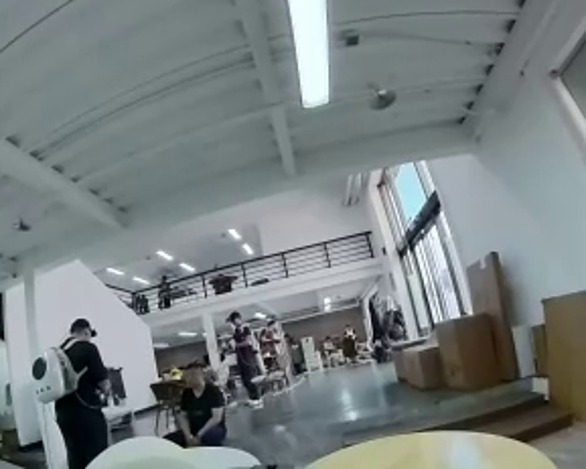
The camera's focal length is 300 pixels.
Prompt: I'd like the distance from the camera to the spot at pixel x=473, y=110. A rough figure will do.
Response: 2.7 m

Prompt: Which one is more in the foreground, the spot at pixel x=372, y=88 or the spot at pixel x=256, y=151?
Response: The spot at pixel x=372, y=88

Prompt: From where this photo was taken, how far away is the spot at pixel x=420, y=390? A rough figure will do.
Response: 2.7 m

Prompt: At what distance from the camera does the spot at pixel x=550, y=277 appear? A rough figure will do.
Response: 2.1 m

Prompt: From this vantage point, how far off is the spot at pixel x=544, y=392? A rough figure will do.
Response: 1.9 m

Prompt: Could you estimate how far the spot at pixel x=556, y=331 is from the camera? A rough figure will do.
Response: 1.9 m

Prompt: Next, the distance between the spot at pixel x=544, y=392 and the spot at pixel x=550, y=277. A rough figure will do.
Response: 1.0 m

